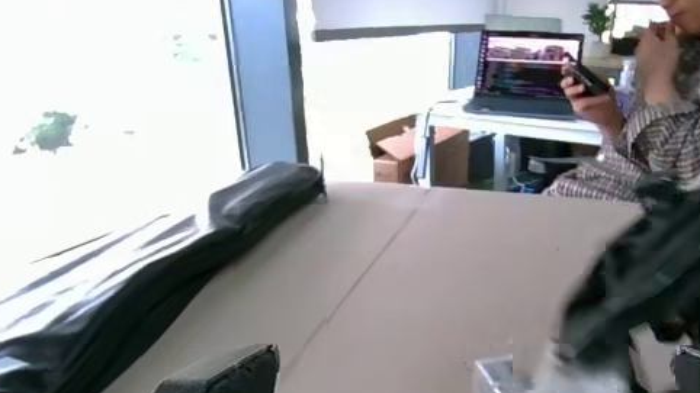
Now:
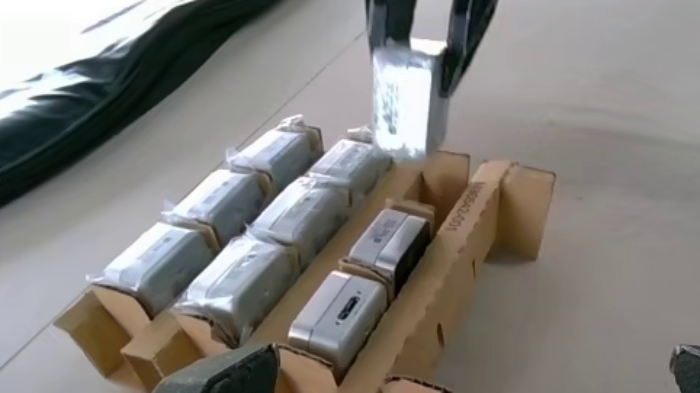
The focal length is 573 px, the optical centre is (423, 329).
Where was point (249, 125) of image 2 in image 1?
out of view
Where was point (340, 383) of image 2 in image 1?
out of view
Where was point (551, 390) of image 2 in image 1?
out of view
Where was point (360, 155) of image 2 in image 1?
out of view
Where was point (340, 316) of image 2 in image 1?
out of view
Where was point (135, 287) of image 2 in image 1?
out of view
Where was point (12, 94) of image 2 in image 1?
out of view
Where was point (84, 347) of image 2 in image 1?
out of view
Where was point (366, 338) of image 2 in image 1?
out of view
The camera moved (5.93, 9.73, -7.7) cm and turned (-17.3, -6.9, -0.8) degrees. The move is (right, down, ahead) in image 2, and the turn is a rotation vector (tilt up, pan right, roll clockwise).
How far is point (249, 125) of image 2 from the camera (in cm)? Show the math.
Match in image 1: out of view, so can't triangulate
Estimated depth ≈ 39.9 cm
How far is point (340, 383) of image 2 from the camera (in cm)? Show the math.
Match in image 1: out of view, so can't triangulate
Estimated depth ≈ 20.1 cm
